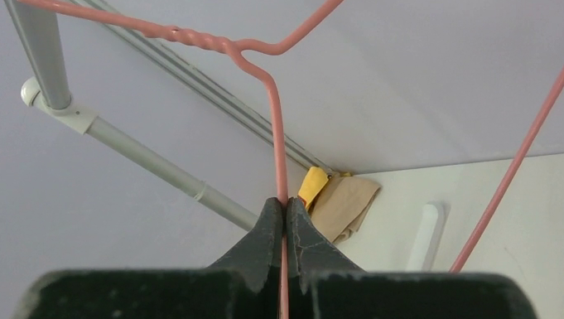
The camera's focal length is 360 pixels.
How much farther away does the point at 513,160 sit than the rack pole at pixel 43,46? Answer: Roughly 0.302m
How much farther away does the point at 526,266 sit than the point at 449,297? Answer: Roughly 0.408m
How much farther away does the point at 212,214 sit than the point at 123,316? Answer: Roughly 0.733m
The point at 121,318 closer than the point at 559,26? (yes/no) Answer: Yes
